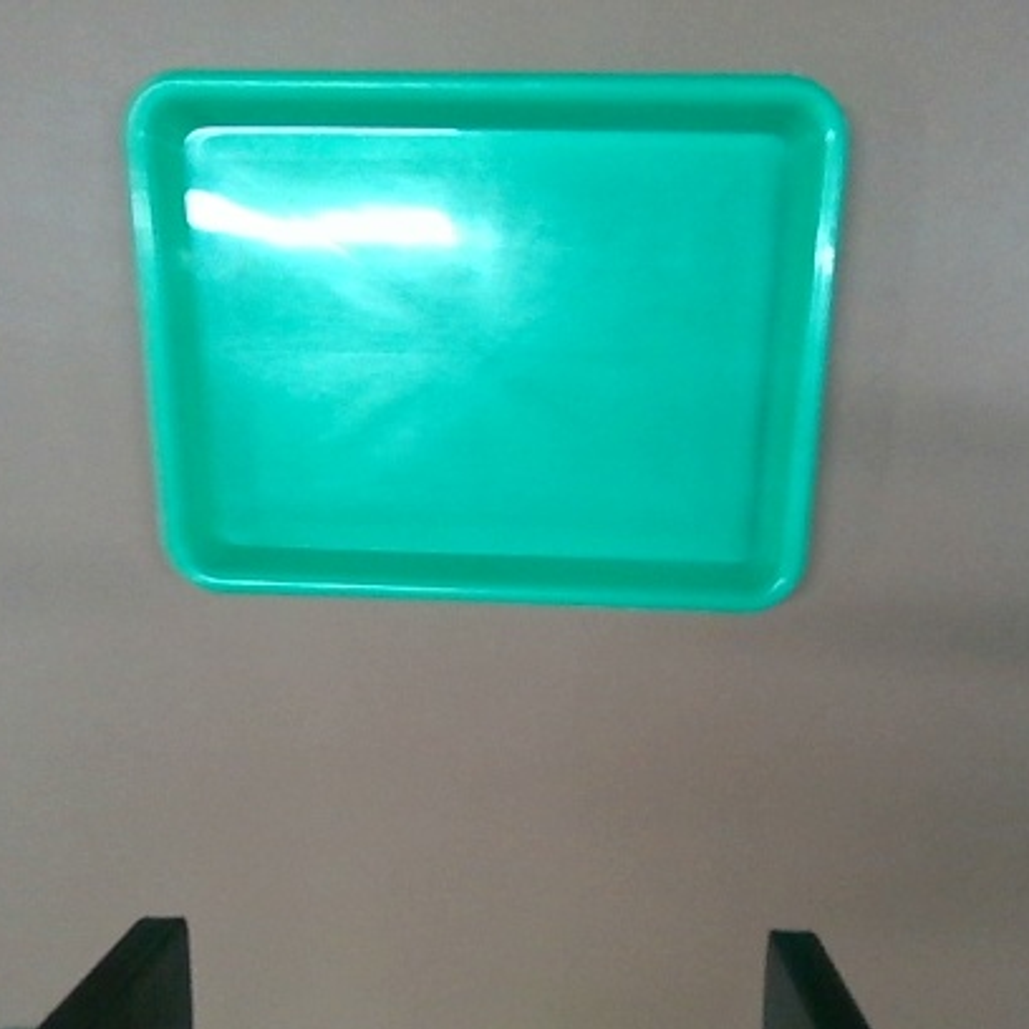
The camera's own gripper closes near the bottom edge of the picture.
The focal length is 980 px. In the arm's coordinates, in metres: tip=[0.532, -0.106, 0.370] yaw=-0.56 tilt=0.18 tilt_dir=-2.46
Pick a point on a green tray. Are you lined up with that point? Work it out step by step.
Green tray: at (490, 329)
Spot straight below the gripper: (561, 553)
Error right in the picture ≈ -0.035 m
Error up in the picture ≈ 0.118 m
Picture right, in the arm's axes = (cos(yaw), sin(yaw)) = (cos(-0.56), sin(-0.56)) = (0.847, -0.531)
Picture up, in the arm's axes = (-sin(yaw), cos(yaw)) = (0.531, 0.847)
Move = error right × picture right + error up × picture up = -0.035 × (0.847, -0.531) + 0.118 × (0.531, 0.847) = (0.033, 0.119) m
New position = tip + move = (0.532, -0.106) + (0.033, 0.119) = (0.565, 0.013) m
Length of the move = √(0.033² + 0.119²) = 0.123 m
Lined up (within 0.02 m)? 0.123 ≥ 0.02, so no
